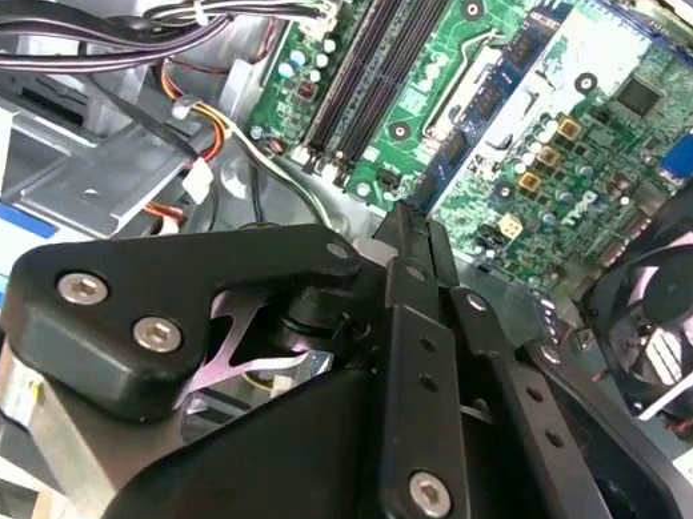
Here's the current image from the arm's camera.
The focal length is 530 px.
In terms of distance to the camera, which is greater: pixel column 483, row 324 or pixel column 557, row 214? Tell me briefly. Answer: That's pixel column 557, row 214.
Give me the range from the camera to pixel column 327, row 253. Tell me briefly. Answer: About 4.5 inches from the camera.
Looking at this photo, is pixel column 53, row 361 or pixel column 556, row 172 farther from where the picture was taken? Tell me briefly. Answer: That's pixel column 556, row 172.
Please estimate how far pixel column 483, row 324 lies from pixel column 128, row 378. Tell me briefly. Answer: Looks like 3.0 inches.
